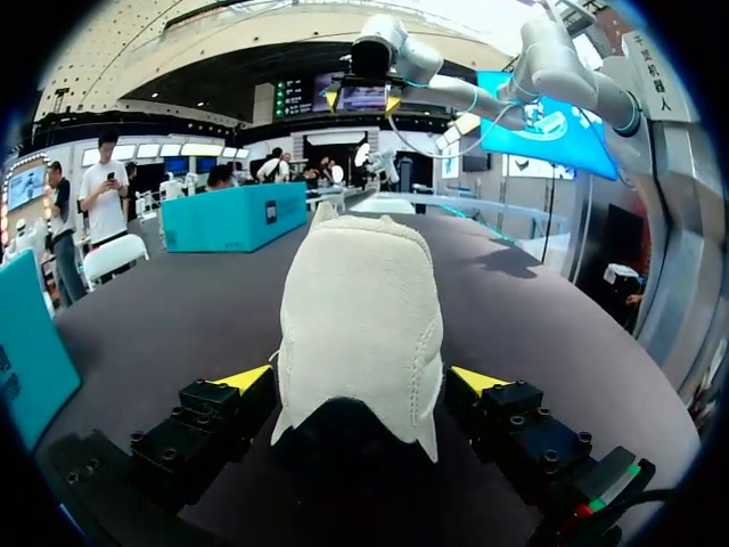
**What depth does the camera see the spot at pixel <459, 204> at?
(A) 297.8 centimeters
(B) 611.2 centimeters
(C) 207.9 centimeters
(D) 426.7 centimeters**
(C)

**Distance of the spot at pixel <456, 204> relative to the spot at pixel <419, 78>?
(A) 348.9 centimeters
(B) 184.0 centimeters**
(B)

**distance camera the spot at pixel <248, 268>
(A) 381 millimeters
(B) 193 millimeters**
(A)

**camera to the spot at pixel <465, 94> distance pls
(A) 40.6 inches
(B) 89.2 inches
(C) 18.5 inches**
(C)

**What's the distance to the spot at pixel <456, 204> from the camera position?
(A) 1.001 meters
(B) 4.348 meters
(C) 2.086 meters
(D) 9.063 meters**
(C)

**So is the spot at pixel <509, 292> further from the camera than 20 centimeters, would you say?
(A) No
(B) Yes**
(B)

